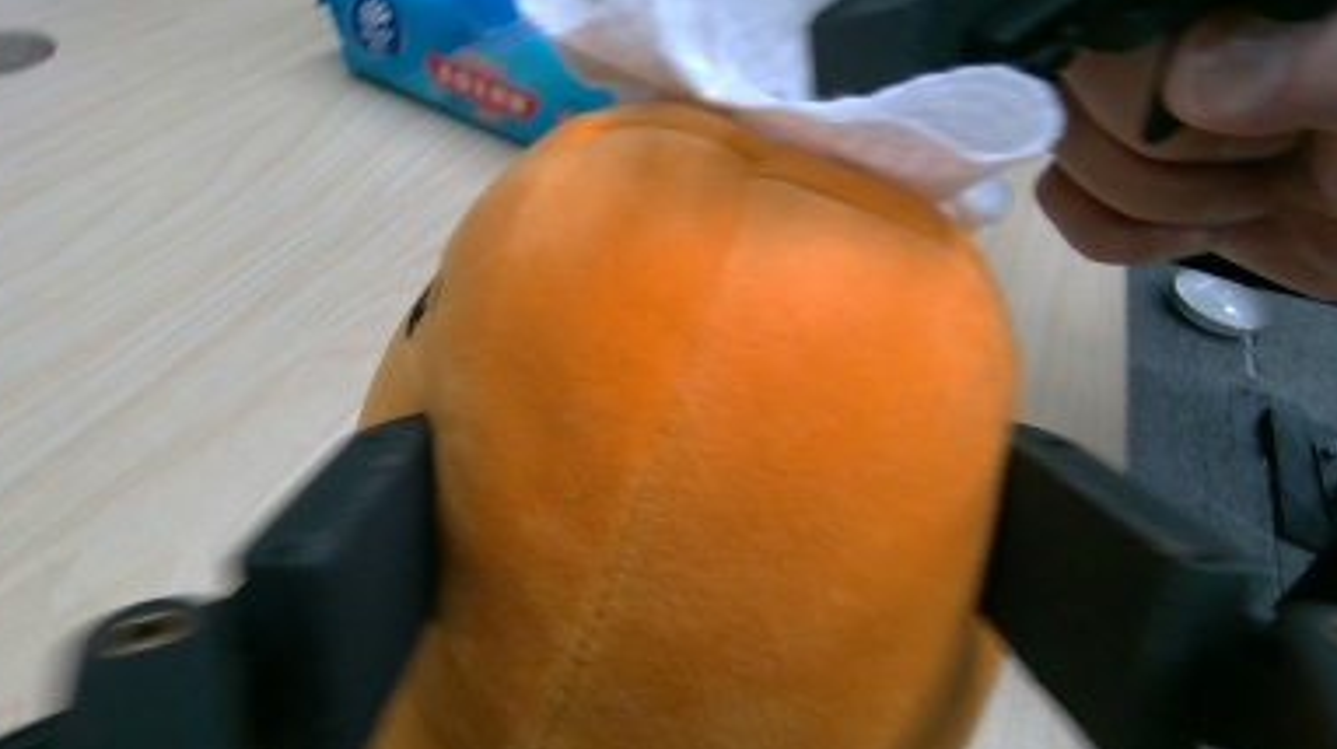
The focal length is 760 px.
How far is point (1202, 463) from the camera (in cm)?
111.8
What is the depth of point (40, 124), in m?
0.320
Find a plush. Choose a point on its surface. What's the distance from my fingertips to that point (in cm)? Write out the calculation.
Where the fingertips would meet: pixel (702, 453), depth ≈ 11.2 cm
Plush: pixel (698, 463), depth ≈ 7.2 cm
Forward = object depth − fingertip depth = 7.2 − 11.2 = -4.0 cm
Right of the fingertips ≈ -0.4 cm
Down from the fingertips ≈ -0.1 cm
Straight-line distance = √(forward² + right² + down²) = √((-4.0)² + (-0.4)² + (-0.1)²) = 4.0 cm
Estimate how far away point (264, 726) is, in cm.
6.3
